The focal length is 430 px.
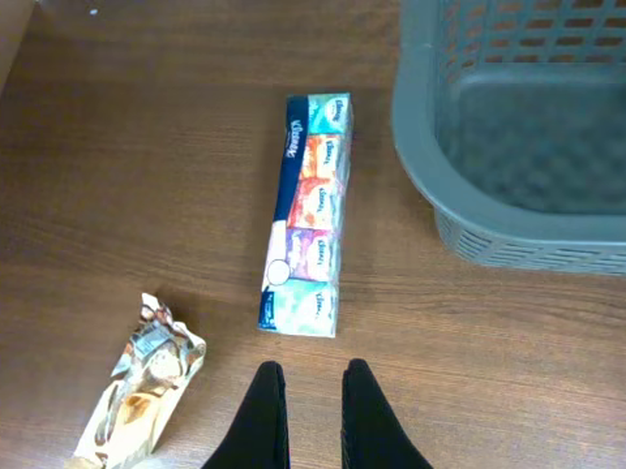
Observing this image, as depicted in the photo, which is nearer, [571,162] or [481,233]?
[481,233]

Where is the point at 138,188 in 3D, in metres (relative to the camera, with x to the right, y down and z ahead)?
(-0.228, -0.061, 0.568)

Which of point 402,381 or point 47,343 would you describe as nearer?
point 402,381

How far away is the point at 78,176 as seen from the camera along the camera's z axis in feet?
1.94

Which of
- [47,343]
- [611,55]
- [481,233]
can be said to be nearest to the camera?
[481,233]

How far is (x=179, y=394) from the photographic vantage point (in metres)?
0.47

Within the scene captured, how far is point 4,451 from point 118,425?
18.6cm

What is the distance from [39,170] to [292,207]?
0.40m

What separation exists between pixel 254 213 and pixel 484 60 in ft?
1.04

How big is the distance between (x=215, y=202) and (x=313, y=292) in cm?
19.5

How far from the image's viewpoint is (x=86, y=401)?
1.643 ft

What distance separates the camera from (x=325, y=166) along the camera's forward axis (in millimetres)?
456

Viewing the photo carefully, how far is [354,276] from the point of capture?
479 mm

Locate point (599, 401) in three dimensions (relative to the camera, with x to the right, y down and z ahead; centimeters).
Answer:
(28.1, 16.5, 39.6)

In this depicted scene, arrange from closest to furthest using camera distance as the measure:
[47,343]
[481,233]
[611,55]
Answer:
[481,233] → [611,55] → [47,343]

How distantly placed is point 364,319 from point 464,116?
10.05 inches

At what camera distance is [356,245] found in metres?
0.49

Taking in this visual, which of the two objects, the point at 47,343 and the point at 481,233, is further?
the point at 47,343

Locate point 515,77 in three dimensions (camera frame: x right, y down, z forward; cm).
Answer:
(23.0, -17.8, 46.6)

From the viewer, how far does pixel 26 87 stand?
25.86 inches

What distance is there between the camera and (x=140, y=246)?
544 millimetres

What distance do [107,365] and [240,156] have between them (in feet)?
0.97

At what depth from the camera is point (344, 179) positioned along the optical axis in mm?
483
